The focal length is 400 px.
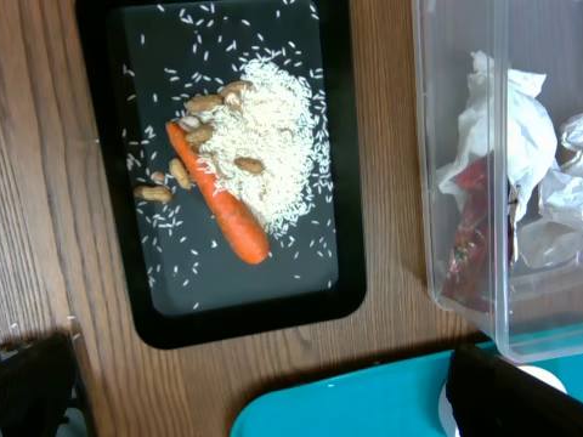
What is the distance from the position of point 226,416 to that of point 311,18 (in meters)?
0.355

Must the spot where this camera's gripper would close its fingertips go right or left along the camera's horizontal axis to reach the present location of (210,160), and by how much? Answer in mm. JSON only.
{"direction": "left", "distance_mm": 53}

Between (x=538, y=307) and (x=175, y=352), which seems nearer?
(x=175, y=352)

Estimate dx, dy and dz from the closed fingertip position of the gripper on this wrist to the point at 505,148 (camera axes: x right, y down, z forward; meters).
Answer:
(0.144, -0.079, 0.166)

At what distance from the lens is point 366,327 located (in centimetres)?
37.9

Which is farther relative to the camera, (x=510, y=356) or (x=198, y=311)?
(x=198, y=311)

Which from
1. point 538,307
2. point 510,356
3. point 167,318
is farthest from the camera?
point 538,307

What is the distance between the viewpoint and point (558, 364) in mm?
434

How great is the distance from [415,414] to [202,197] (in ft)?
1.013

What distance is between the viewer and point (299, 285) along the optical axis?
1.158 feet

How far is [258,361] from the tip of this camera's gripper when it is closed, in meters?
0.282

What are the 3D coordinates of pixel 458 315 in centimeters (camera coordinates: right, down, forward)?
(16.4, 9.6, 40.1)

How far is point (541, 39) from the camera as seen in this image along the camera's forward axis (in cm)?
36.0

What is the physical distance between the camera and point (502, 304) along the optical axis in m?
0.280

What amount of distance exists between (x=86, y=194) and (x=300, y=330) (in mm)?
218

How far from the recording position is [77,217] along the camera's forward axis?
0.298 meters

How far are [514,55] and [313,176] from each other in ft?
0.677

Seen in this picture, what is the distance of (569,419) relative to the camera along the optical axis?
0.209 ft

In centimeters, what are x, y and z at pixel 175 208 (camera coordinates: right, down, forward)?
(-9.4, -0.8, 31.3)

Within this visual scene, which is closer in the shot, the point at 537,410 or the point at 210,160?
the point at 537,410

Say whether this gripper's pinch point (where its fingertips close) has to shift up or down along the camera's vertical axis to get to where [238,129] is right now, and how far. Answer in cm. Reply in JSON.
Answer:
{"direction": "up", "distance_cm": 10.2}

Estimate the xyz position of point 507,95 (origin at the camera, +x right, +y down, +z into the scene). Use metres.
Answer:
(0.135, -0.077, 0.256)

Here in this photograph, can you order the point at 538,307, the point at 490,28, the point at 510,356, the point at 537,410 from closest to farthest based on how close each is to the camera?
1. the point at 537,410
2. the point at 490,28
3. the point at 510,356
4. the point at 538,307

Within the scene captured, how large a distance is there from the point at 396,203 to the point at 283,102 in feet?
0.446

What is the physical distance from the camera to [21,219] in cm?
28.8

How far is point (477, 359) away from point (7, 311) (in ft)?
1.126

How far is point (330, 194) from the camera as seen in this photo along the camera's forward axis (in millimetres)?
344
